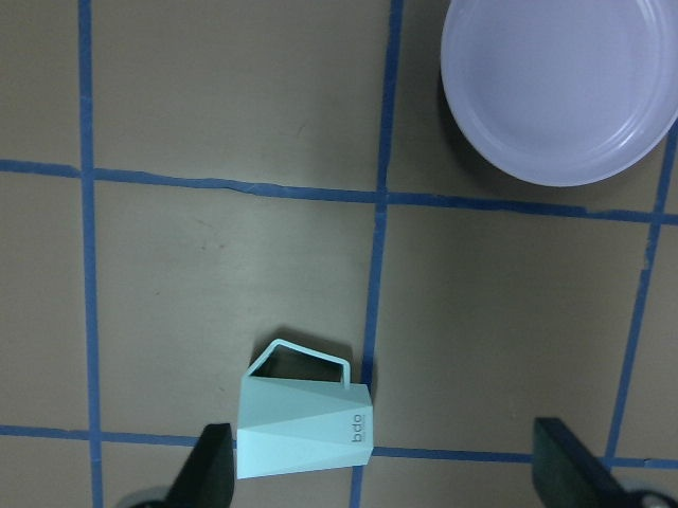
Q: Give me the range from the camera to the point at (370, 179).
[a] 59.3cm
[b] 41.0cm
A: b
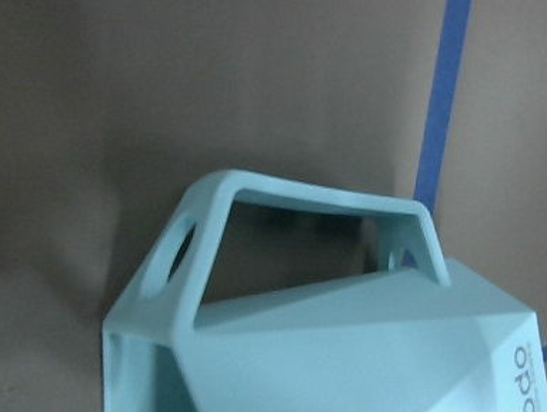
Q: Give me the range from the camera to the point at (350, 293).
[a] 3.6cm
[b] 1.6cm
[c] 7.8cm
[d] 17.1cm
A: d
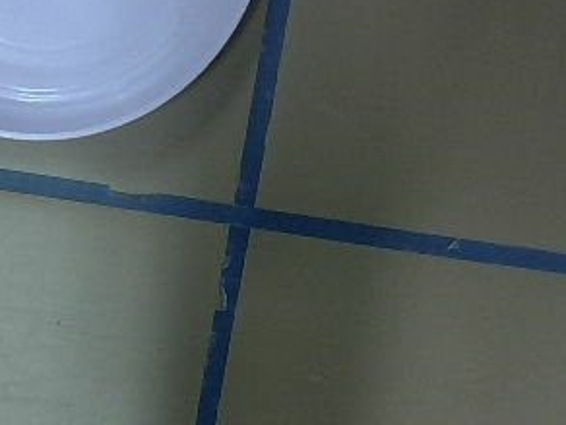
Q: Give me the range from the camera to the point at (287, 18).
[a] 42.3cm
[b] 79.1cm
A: a
